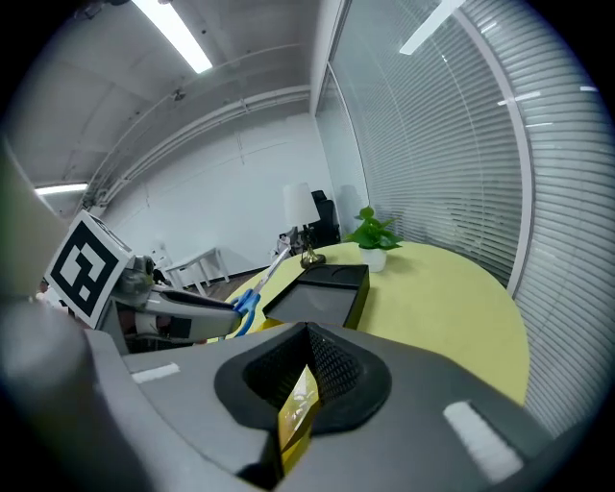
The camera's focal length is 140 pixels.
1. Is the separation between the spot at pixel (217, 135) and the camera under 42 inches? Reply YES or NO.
NO
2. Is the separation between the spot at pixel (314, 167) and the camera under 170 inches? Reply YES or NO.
YES
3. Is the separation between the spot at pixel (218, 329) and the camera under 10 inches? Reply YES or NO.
YES
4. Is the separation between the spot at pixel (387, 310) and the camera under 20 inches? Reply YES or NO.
YES
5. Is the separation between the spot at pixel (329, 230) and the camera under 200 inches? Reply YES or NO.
YES
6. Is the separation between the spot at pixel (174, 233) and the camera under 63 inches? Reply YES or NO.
NO
